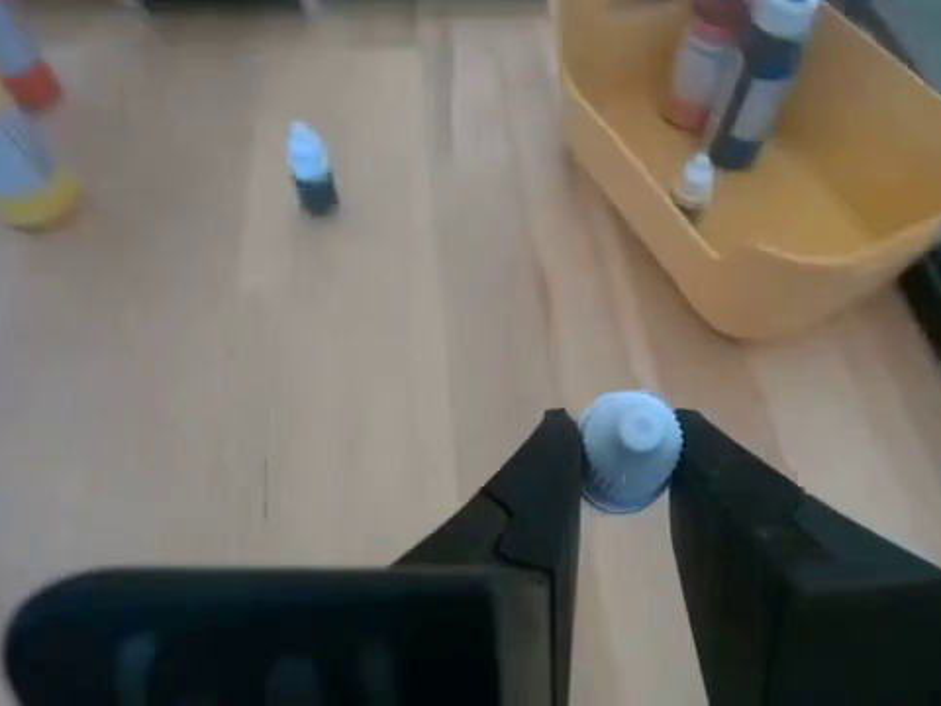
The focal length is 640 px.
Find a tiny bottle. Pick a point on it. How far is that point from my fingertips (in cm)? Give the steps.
Where the fingertips would meet: pixel (623, 457), depth ≈ 10.9 cm
Tiny bottle: pixel (308, 153), depth ≈ 28.3 cm
Ahead = object depth - fingertip depth = 28.3 - 10.9 = 17.4 cm
Right of the fingertips ≈ -12.4 cm
Down from the fingertips ≈ -10.6 cm
Straight-line distance = √(ahead² + right² + down²) = √(17.4² + (-12.4)² + (-10.6)²) = 23.9 cm
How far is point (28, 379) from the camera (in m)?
0.250
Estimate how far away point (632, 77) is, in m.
0.344
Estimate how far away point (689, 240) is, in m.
0.264
